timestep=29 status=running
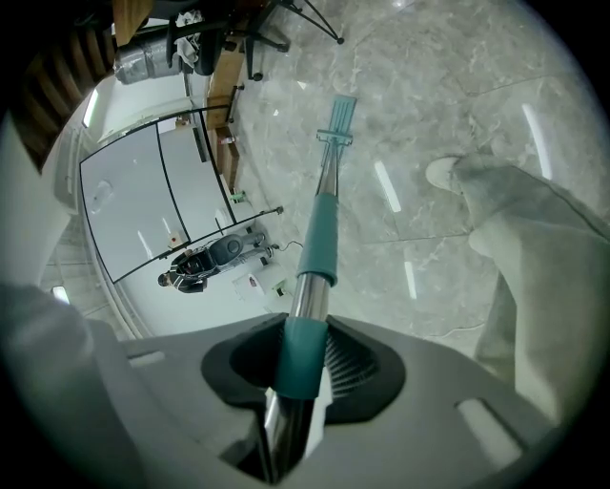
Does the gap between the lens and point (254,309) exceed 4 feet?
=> Yes.
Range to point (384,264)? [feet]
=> Approximately 2.2 feet.
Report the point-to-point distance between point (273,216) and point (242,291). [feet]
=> Approximately 4.3 feet.
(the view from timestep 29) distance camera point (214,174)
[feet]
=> Approximately 7.2 feet.
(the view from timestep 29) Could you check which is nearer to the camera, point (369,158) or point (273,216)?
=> Point (369,158).
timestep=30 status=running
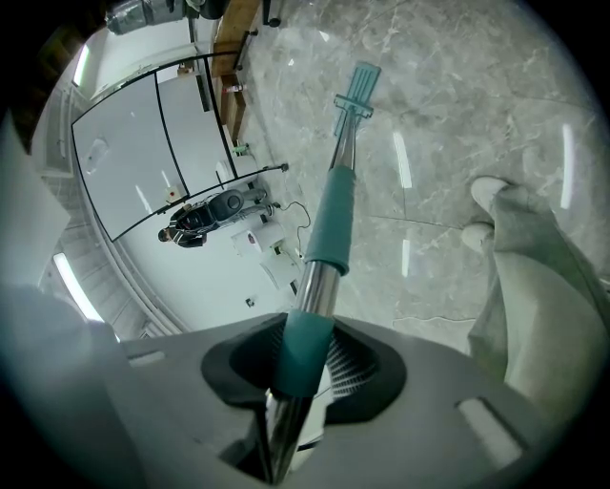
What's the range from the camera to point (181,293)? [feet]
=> Approximately 6.7 feet.
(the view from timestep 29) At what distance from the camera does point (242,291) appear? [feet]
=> Approximately 6.7 feet.
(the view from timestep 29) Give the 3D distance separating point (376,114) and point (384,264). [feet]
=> Approximately 2.2 feet.
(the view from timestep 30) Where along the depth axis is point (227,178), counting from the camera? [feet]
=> Approximately 5.1 feet.
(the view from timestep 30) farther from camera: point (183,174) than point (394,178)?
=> Yes.
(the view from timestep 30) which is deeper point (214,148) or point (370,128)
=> Point (214,148).
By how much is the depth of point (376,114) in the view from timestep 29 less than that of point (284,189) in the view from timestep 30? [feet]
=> 3.3 feet.
